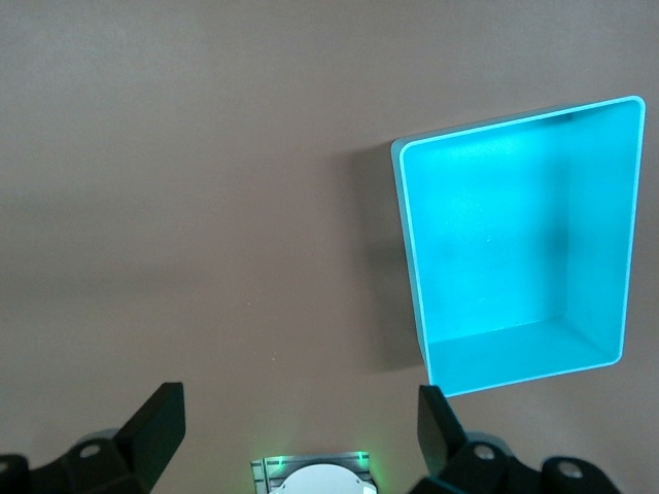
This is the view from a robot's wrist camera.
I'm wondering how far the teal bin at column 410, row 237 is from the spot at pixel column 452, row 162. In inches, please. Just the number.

5.1

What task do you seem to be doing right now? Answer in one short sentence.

I may be about to put something into or pick up the bright blue bin, but my gripper is open and no task is clearly underway.

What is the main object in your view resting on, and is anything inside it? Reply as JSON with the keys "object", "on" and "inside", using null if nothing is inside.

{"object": "bright blue bin", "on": "grey-brown surface", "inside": null}

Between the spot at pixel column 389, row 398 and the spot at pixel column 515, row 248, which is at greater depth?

spot at pixel column 389, row 398

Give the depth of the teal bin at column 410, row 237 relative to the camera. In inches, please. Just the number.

17.1

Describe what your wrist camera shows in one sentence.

An empty bright blue rectangular bin sits on a plain grey-brown surface, with two black gripper fingers and part of a white, rounded device with greenish lights at the bottom edge.

